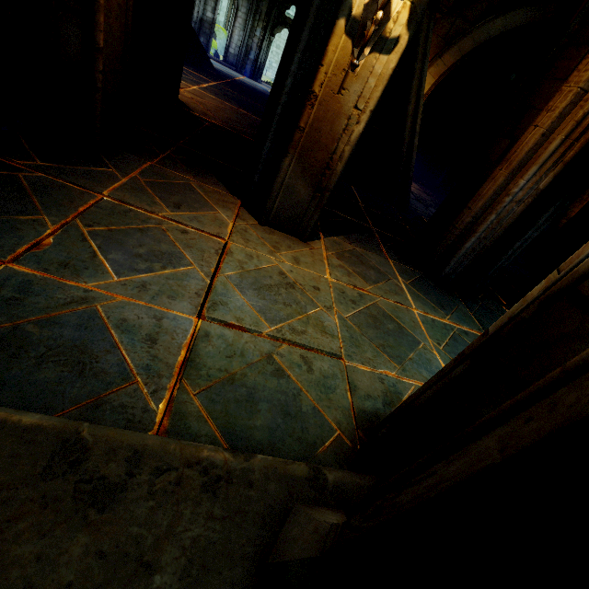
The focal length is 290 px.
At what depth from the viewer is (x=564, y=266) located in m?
1.11

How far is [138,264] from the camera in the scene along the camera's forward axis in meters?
2.12

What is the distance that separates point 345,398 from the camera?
1.94 meters

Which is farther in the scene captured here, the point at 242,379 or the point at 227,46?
the point at 227,46

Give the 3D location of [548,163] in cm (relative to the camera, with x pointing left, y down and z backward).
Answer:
(-286, -148, -332)

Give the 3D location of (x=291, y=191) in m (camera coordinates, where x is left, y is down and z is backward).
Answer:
(0.03, -1.11, -3.18)

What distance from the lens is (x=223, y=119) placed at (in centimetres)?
633

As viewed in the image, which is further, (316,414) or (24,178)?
(24,178)

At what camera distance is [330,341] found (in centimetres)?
231

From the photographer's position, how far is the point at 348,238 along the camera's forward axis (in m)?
4.24

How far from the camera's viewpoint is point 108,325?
165cm

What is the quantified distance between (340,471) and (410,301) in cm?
259

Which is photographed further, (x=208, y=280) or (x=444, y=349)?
(x=444, y=349)

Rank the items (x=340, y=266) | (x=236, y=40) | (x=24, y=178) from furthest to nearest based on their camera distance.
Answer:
1. (x=236, y=40)
2. (x=340, y=266)
3. (x=24, y=178)

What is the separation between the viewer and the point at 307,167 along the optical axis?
9.95ft

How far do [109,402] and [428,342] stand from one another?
2707mm

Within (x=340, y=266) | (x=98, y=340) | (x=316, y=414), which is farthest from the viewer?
(x=340, y=266)

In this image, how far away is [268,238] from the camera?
10.5 feet

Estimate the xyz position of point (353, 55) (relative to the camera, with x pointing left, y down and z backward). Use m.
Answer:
(-0.50, -2.00, -2.47)

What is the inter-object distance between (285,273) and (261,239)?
58 centimetres

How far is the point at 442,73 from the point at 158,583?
49.2ft

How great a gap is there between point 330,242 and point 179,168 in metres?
2.09

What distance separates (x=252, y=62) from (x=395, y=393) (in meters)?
19.5
